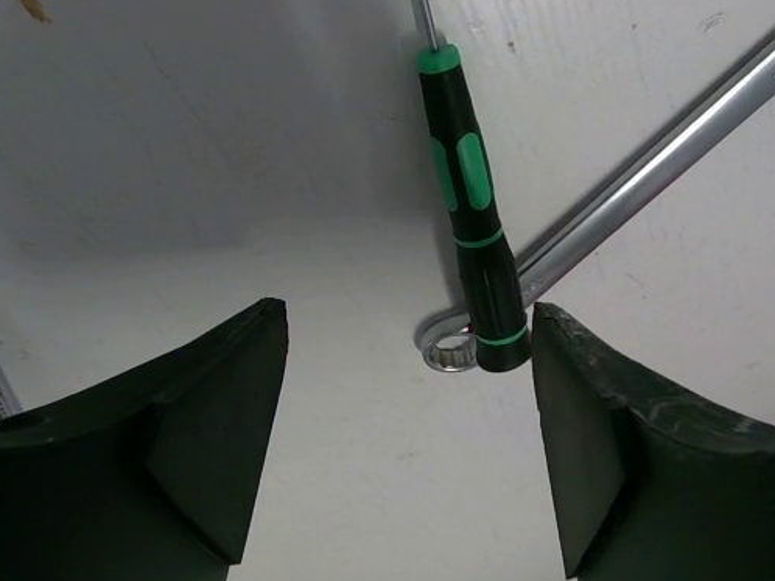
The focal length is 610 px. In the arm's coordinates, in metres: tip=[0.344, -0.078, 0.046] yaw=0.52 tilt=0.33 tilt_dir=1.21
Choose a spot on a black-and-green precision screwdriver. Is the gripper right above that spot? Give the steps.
Black-and-green precision screwdriver: pixel (487, 268)
Going straight down, the gripper lands at: (381, 236)
Gap right in the picture ~ 0.025 m
Gap up in the picture ~ -0.002 m
Picture right, in the arm's axes = (cos(yaw), sin(yaw)) = (cos(0.52), sin(0.52)) = (0.868, 0.497)
Picture up, in the arm's axes = (-sin(yaw), cos(yaw)) = (-0.497, 0.868)
Move = gap right * picture right + gap up * picture up = 0.025 * (0.868, 0.497) + (-0.002) * (-0.497, 0.868) = (0.023, 0.011) m
Goal = tip + move = (0.344, -0.078) + (0.023, 0.011) = (0.367, -0.067) m
Distance to move = sqrt(0.023**2 + 0.011**2) = 0.025 m
Lined up (within 0.02 m)? 0.025 >= 0.02, so no
